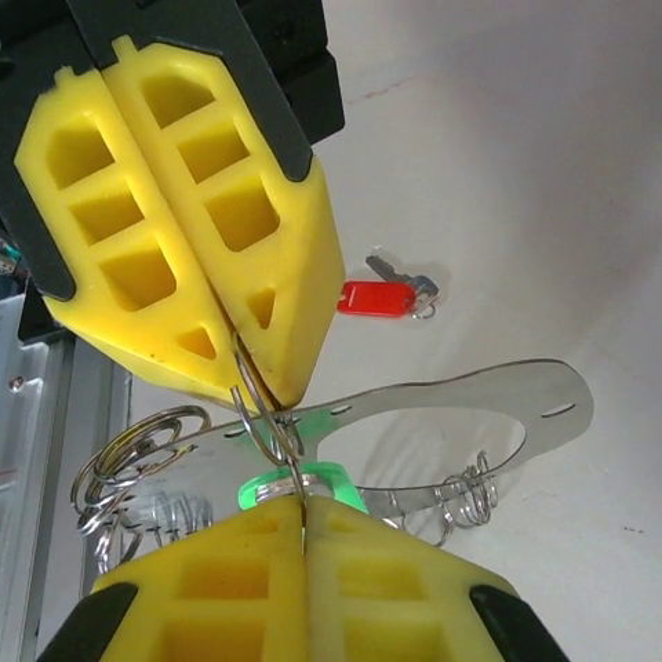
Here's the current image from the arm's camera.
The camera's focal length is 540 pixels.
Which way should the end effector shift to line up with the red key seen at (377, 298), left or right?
Right.
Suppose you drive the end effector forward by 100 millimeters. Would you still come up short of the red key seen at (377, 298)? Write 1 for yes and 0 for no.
1
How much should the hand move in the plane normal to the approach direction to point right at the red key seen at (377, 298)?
Right by 42 millimeters, down by 50 millimeters.
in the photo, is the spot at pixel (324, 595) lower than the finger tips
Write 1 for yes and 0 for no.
1.
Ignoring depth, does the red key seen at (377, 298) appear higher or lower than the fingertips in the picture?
Higher.
